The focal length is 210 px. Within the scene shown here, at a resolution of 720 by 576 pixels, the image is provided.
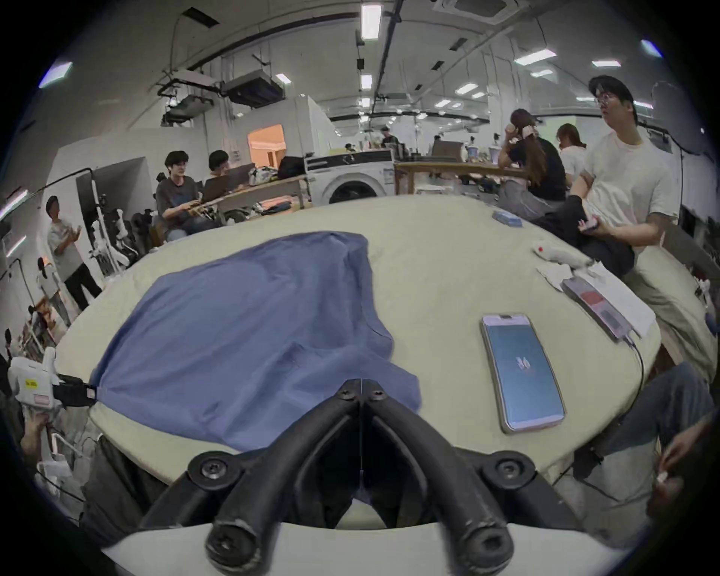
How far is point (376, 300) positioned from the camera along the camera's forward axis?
1.000ft

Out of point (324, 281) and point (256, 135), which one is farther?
point (256, 135)

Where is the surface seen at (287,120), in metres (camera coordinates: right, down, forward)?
(-2.009, -4.665, 4.514)

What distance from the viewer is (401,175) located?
1.33 meters

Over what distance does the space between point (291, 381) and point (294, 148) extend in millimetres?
6528

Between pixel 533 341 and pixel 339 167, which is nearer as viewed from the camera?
pixel 533 341

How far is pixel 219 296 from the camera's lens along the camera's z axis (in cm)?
34.4

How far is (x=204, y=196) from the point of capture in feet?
4.06

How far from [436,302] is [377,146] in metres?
1.41

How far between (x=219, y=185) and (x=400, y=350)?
1.81 m

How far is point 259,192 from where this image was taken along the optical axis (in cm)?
129.4

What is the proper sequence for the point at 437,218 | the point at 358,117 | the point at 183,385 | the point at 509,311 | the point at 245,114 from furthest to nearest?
the point at 358,117, the point at 245,114, the point at 437,218, the point at 509,311, the point at 183,385

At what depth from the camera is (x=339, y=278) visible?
329 mm

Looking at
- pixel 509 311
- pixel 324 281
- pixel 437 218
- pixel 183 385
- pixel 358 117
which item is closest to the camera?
pixel 183 385

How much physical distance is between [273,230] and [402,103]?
8325 mm

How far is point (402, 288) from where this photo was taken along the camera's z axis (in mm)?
323

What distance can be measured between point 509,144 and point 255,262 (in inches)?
61.33

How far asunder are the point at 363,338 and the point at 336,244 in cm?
24.4

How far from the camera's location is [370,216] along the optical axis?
27.99 inches

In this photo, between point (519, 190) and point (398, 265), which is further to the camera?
point (519, 190)

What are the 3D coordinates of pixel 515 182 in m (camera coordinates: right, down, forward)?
(1.137, -0.774, 1.157)

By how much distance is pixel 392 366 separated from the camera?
0.644ft

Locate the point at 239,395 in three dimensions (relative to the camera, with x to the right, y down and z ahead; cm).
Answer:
(-12.5, 11.1, 18.1)
